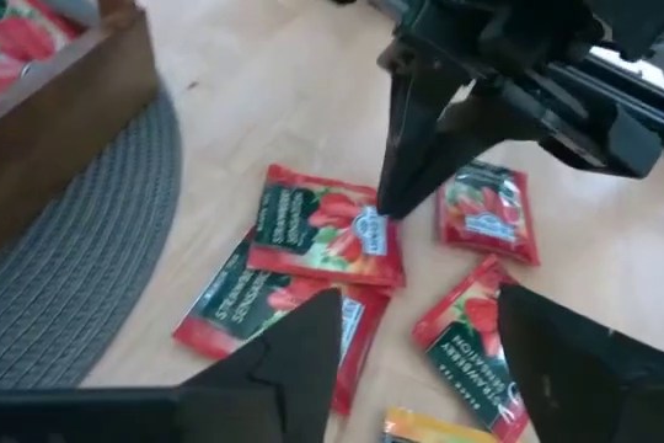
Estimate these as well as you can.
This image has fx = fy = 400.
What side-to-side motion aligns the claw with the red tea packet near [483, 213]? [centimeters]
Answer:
5.2 centimeters to the right
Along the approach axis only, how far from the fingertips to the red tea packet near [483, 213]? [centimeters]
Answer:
13.2 centimeters
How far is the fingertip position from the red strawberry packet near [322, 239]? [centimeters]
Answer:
9.7 centimeters
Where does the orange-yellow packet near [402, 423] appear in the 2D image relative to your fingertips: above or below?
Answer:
Below
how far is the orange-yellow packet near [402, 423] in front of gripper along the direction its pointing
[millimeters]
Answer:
29 millimeters
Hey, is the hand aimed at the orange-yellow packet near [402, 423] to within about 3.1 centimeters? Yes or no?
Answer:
No
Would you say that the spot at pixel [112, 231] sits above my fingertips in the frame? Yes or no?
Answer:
Yes
